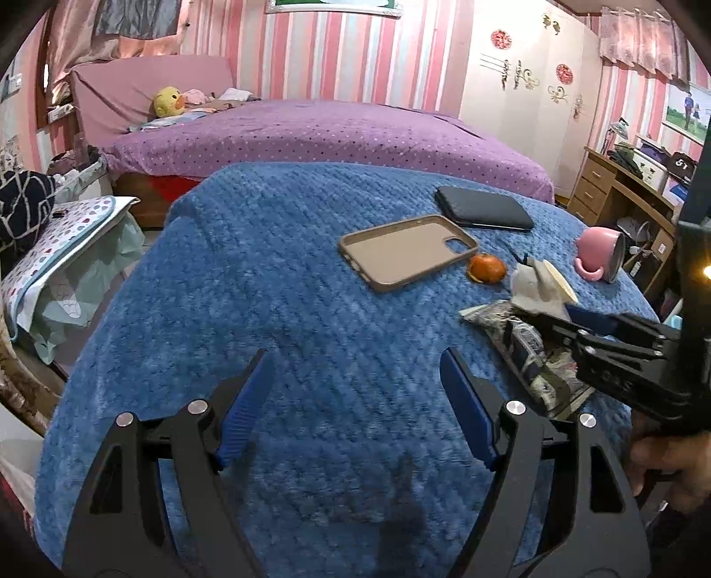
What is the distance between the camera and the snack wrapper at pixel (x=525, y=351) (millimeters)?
roughly 157 mm
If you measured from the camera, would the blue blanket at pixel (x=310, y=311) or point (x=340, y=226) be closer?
the blue blanket at pixel (x=310, y=311)
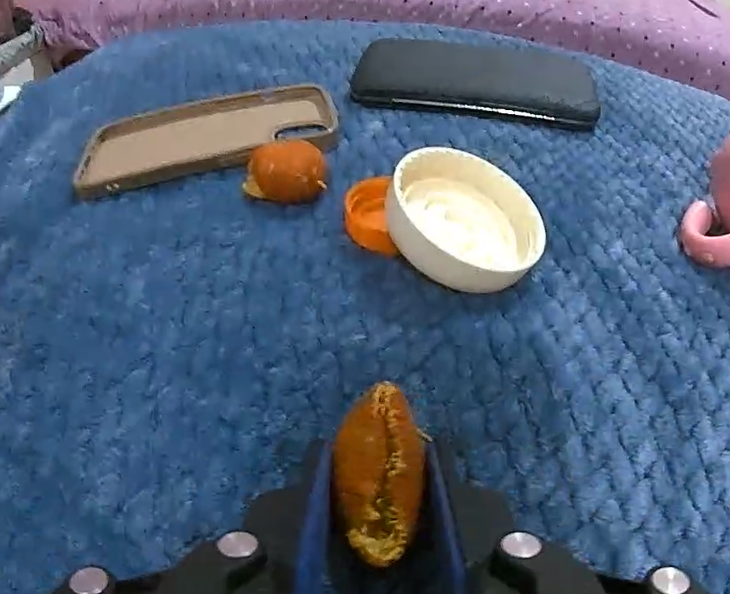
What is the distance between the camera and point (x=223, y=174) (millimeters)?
roughly 234 mm
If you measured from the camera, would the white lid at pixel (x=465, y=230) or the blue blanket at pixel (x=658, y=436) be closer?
the blue blanket
